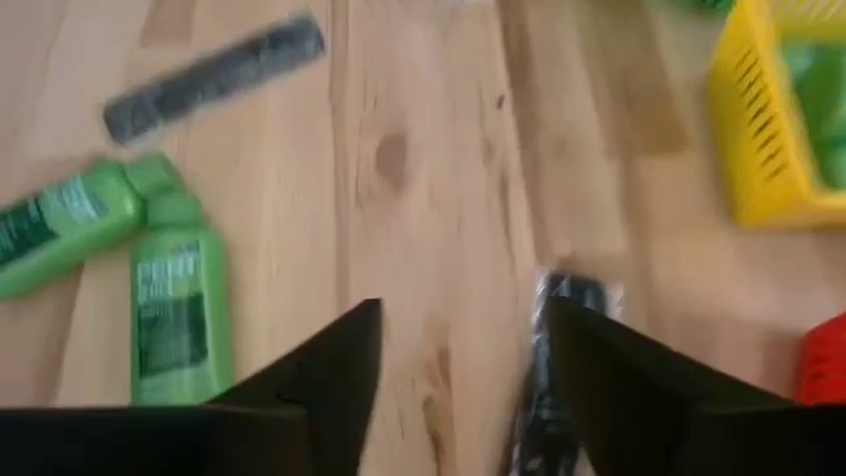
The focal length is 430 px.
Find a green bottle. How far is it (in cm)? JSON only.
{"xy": [821, 85], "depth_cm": 18.2}
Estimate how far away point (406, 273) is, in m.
0.209
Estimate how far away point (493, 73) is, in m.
0.238
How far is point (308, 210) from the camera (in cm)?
22.1
